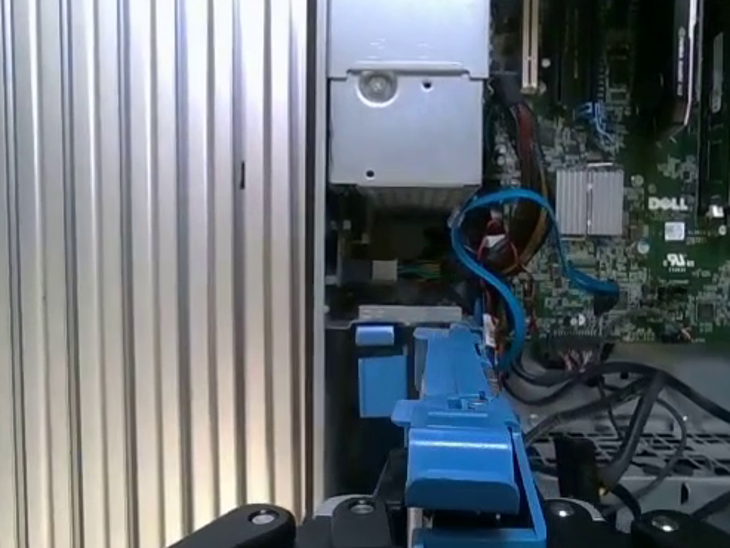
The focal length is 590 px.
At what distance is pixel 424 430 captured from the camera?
4.63 inches

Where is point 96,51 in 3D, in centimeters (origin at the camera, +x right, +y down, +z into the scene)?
(-18.1, -15.1, 41.0)

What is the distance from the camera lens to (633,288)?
0.376 meters

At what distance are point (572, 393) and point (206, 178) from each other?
11.33 inches

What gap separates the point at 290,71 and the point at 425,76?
7.51 inches

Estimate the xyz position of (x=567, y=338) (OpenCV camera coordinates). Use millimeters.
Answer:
(133, 42, 375)

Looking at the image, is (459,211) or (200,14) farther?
(200,14)

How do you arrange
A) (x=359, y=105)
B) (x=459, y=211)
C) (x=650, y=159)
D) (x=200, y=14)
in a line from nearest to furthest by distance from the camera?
1. (x=359, y=105)
2. (x=459, y=211)
3. (x=650, y=159)
4. (x=200, y=14)

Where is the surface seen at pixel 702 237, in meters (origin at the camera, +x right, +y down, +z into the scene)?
(0.223, -0.024, 0.373)

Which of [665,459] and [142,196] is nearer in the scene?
[665,459]

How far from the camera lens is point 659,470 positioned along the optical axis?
308 mm

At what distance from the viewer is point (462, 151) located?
0.238 m

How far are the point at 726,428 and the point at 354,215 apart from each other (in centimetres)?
30.0

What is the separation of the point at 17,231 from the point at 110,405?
5.34 inches

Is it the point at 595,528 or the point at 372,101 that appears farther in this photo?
the point at 372,101

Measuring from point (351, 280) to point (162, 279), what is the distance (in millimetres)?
191

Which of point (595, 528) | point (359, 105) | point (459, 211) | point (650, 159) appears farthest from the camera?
point (650, 159)

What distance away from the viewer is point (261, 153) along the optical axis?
0.406m

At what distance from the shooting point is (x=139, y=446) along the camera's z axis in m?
0.409

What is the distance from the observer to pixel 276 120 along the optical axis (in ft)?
1.330

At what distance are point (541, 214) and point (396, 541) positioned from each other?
0.241 meters

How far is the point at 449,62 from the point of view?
23.6cm

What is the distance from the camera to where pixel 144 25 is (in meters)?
0.409
